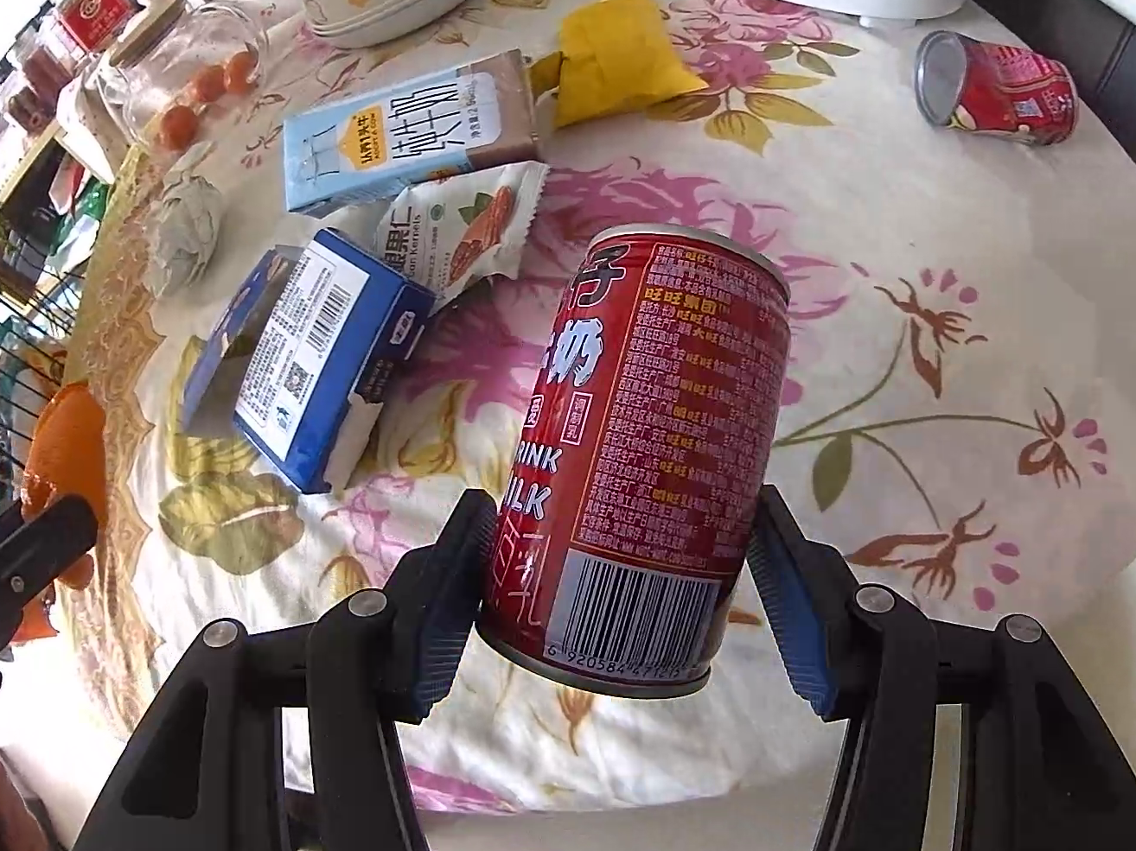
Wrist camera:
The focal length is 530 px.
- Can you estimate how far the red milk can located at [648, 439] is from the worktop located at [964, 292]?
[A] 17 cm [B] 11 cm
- [A] 17 cm
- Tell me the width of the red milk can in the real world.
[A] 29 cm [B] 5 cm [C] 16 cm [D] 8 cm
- [B] 5 cm
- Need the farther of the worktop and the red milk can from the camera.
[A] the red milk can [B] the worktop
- [B] the worktop
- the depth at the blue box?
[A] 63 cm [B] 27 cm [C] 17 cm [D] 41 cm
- [C] 17 cm
